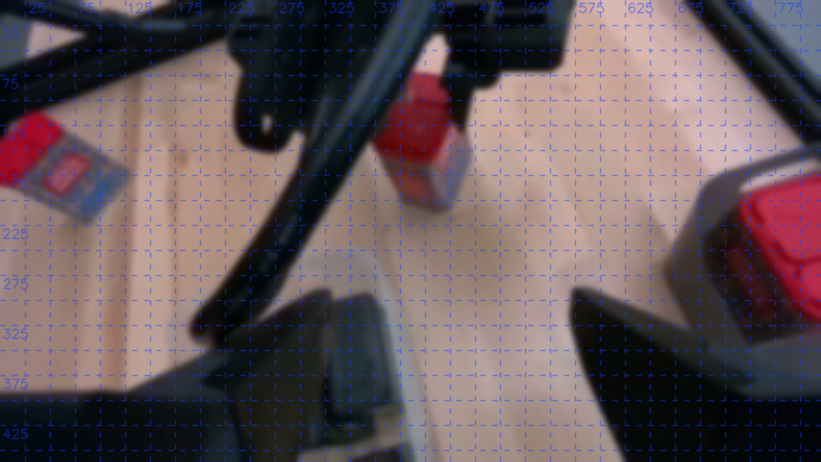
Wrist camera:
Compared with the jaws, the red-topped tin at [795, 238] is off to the right.
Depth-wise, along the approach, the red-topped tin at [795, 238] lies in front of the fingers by 8 centimetres.
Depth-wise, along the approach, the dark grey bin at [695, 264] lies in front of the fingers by 10 centimetres.
